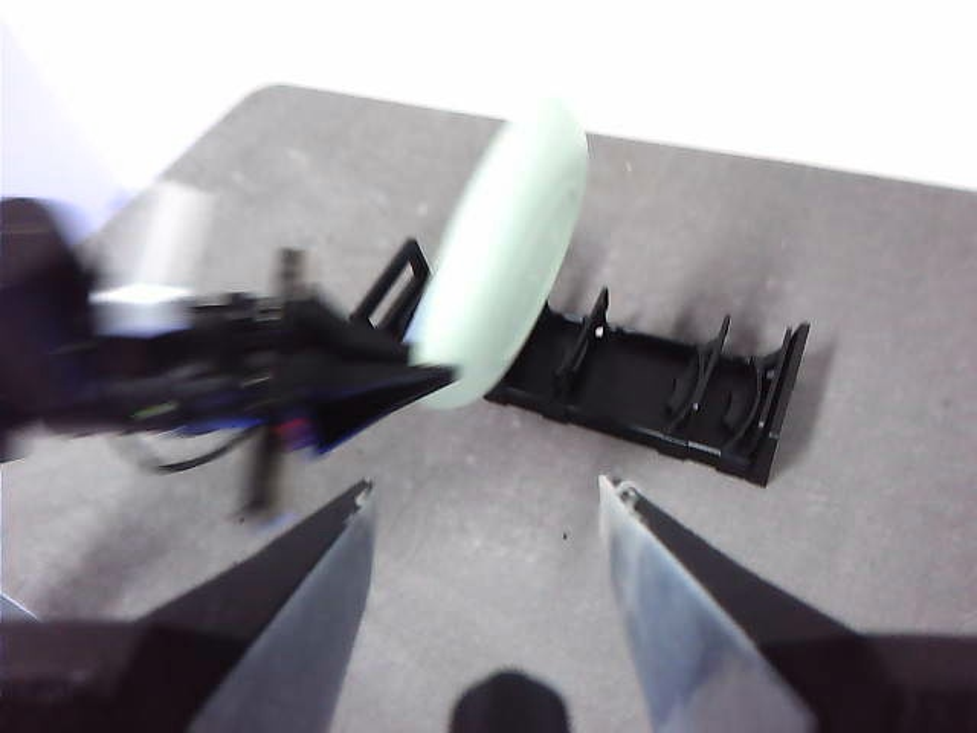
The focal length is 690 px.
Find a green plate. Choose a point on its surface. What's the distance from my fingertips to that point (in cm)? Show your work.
Where the fingertips would meet: pixel (500, 496), depth ≈ 13.4 cm
Green plate: pixel (504, 251), depth ≈ 39.9 cm
Forward = object depth − fingertip depth = 39.9 − 13.4 = 26.5 cm
Right of the fingertips ≈ 0.2 cm
Down from the fingertips ≈ -9.2 cm
Straight-line distance = √(forward² + right² + down²) = √(26.5² + 0.2² + (-9.2)²) = 28.1 cm
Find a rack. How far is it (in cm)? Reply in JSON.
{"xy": [673, 397], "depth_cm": 62.9}
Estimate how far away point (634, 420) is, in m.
0.630
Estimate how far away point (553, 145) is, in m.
0.416
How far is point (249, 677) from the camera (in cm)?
7.4
